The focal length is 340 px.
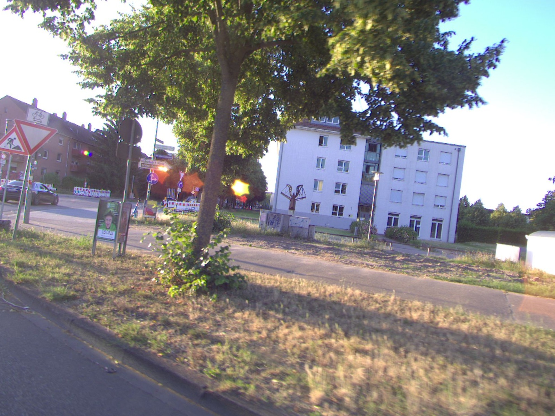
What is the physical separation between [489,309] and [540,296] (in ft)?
10.7

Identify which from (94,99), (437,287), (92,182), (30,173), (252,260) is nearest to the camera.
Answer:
(94,99)

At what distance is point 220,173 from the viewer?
6.25 m

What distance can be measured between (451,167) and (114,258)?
43.6 meters

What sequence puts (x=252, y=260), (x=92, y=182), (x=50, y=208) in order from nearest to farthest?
(x=252, y=260) < (x=50, y=208) < (x=92, y=182)

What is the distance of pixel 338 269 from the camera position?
1012 cm

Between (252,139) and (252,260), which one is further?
(252,260)

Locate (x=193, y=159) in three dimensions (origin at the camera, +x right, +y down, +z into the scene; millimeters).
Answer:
(-3770, -2115, 15899)

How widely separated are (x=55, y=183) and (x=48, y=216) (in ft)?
140

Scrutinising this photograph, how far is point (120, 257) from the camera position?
841 centimetres

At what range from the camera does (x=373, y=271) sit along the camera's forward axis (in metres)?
10.6

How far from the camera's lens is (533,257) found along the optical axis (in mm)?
19561

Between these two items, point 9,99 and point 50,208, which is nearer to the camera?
point 50,208

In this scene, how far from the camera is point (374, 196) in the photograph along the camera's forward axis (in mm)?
43019

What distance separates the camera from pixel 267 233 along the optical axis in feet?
60.9

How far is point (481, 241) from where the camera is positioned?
139 feet

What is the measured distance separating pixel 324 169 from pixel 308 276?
114 ft

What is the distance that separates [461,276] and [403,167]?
108 feet

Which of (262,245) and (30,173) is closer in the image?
(262,245)

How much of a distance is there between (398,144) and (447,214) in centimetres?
4190

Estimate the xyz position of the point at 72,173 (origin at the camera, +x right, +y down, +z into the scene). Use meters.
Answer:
(-37.01, -6.05, 64.65)

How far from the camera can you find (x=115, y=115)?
25.5 ft

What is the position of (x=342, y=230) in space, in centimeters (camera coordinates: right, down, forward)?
(796, 261, 4124)
